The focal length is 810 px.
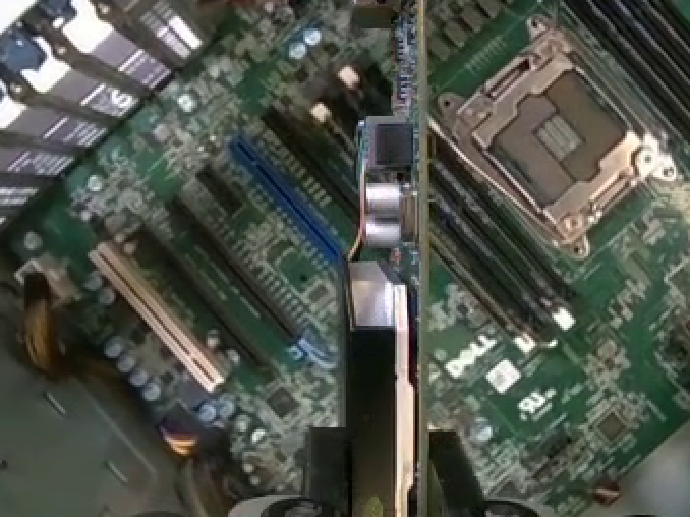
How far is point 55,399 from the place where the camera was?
33.4 centimetres

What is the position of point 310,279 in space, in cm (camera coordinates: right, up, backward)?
(-1.7, -1.0, -38.3)

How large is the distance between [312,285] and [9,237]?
14.6 centimetres

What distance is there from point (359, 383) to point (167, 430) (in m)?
0.22

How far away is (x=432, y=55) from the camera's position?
0.38 meters

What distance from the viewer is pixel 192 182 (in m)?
0.38

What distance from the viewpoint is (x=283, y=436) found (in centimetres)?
39.0

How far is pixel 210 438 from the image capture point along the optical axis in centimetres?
32.6

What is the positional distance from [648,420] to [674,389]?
1.9cm

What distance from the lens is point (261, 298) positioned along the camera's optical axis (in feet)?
1.24

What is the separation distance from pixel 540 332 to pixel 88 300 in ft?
0.70

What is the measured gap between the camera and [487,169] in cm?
37.8

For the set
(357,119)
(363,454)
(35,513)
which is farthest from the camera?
(357,119)

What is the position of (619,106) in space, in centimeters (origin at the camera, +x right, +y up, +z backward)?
(12.9, 7.1, -37.6)

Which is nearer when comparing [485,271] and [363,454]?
[363,454]

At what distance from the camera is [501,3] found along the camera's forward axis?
14.66 inches

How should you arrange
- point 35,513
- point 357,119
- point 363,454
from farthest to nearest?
point 357,119 → point 35,513 → point 363,454

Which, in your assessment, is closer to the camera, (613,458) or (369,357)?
(369,357)

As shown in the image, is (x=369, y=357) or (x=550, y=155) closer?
(x=369, y=357)

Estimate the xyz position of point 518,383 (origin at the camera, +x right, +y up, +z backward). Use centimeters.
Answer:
(8.2, -5.9, -38.9)

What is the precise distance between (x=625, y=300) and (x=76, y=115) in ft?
0.86

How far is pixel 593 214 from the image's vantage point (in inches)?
14.91

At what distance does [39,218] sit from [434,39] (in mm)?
204
